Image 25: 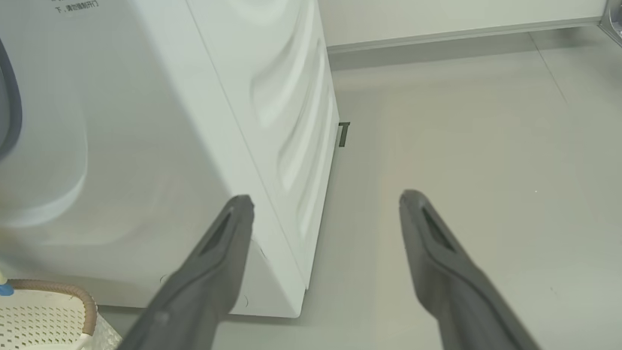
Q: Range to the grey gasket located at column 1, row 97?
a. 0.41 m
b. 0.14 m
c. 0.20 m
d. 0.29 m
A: d
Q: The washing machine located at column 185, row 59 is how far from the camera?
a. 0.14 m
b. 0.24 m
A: b
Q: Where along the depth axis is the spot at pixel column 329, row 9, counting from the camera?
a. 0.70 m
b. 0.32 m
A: a
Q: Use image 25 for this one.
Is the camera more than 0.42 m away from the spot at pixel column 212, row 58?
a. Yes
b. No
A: b
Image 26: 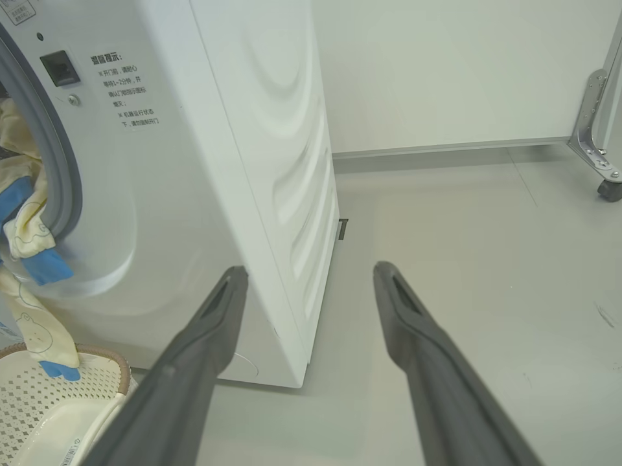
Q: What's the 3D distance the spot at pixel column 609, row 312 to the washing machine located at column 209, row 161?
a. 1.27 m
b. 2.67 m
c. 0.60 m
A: c
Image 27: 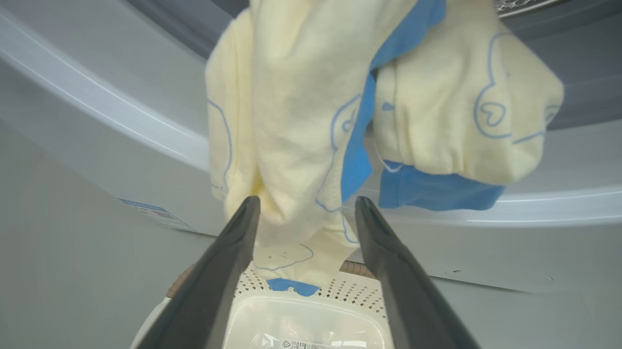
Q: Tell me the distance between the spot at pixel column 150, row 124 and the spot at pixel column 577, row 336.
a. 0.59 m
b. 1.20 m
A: a
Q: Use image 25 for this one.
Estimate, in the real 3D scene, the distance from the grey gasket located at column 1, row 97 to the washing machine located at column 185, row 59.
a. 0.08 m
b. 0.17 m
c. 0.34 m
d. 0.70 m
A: b
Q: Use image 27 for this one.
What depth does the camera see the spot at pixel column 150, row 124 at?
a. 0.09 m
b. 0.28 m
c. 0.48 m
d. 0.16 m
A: d
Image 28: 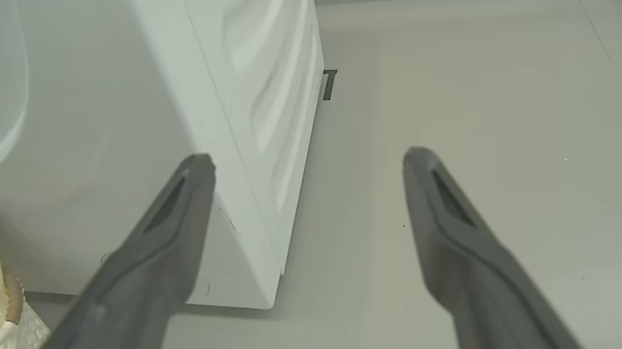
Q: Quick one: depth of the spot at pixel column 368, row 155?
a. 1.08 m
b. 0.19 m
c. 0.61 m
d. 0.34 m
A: c
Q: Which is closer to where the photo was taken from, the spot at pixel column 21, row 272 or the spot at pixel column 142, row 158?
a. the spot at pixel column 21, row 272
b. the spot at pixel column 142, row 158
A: b
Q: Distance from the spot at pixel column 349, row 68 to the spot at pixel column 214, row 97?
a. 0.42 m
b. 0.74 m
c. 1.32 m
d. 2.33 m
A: a
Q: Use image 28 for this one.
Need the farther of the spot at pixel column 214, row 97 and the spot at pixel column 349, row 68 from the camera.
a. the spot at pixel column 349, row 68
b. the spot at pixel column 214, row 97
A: a
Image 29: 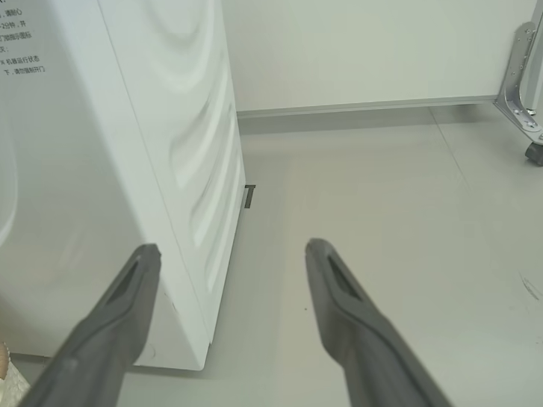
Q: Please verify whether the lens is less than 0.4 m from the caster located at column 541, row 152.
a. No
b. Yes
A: a
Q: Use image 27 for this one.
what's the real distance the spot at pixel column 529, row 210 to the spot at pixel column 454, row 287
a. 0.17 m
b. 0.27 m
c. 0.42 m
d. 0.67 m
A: b
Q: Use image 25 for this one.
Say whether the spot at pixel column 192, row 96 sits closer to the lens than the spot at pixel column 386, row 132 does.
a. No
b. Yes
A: b
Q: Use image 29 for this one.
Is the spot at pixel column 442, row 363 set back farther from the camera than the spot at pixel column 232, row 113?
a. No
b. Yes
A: a
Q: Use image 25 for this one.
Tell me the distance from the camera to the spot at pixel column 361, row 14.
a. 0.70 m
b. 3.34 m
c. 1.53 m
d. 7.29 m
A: a
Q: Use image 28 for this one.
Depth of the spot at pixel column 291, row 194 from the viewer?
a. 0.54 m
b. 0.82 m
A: a
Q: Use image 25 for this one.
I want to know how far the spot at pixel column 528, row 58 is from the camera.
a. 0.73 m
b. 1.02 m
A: a
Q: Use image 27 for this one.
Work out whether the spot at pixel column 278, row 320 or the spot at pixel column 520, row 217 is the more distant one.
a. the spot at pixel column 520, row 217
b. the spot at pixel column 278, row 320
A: b
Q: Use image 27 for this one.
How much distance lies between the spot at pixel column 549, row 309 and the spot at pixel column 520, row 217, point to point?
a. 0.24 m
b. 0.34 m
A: b
